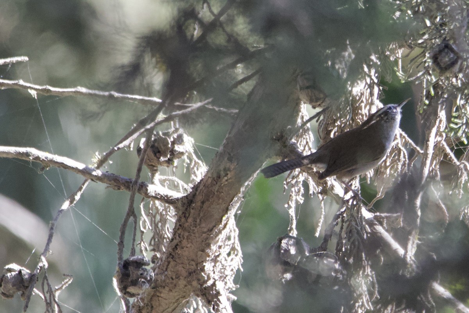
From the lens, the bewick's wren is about 44.3 cm away.
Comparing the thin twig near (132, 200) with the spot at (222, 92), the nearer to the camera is the spot at (222, 92).
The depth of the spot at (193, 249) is 38.9 cm.
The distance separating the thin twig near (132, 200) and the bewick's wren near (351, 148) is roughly 18.5 cm.
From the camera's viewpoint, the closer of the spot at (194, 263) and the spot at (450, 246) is the spot at (450, 246).
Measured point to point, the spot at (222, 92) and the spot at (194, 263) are 16.7 cm apart.
